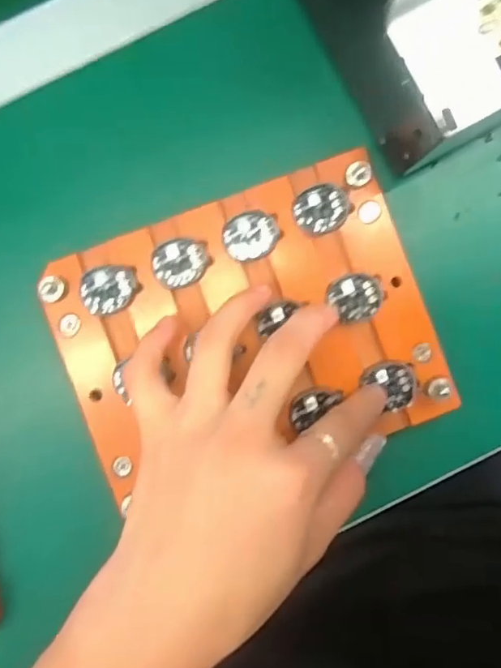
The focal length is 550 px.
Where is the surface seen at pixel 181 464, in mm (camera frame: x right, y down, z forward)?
(-28, 53, 230)

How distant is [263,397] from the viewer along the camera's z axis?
0.767 feet

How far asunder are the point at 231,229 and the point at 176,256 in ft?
0.107

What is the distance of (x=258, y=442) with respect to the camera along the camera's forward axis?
0.744ft

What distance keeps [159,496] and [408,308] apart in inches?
6.20

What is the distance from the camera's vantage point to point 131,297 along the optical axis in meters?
0.293

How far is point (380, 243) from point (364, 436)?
10.2 cm

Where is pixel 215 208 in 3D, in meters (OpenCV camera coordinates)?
(-0.019, -0.067, 0.293)

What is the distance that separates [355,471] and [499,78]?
18.4 centimetres

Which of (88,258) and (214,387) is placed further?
(88,258)

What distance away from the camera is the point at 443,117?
224 mm

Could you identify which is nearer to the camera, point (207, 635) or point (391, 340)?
point (207, 635)

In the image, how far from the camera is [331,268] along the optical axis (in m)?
0.295

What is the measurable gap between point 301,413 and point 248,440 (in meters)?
0.075

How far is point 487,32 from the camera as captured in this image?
0.723 feet

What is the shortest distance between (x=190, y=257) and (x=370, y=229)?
0.316 feet

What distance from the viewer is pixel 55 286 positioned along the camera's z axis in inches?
11.23

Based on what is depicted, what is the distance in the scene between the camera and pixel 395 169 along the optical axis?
0.299 m

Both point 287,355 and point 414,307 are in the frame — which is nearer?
point 287,355

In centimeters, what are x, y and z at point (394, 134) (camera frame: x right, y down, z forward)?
(7.9, -10.9, 29.3)

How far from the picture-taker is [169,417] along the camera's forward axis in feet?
0.809
